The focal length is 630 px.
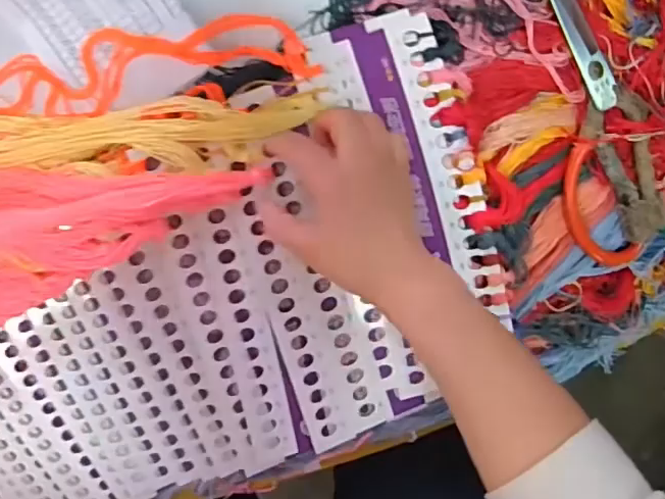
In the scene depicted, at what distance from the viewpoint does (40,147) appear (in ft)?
1.290

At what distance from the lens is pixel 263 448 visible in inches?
16.54

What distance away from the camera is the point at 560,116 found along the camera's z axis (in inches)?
15.61

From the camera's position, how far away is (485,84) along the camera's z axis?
383mm

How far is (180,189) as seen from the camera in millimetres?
385

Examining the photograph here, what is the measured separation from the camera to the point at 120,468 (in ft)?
1.495

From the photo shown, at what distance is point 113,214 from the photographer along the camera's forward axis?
1.251 feet

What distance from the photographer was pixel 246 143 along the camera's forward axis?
1.285 ft

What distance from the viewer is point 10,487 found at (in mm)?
479
